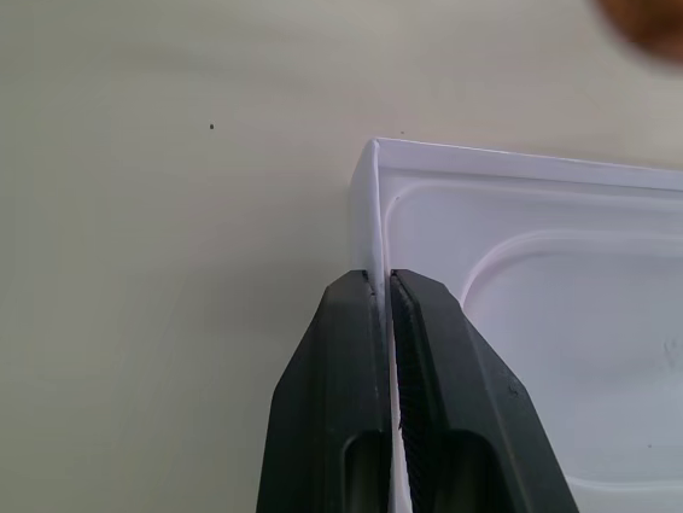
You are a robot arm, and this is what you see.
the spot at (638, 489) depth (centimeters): 11
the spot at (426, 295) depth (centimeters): 8
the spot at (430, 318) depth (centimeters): 7
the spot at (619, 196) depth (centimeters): 13
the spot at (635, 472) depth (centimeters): 11
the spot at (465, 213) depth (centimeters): 12
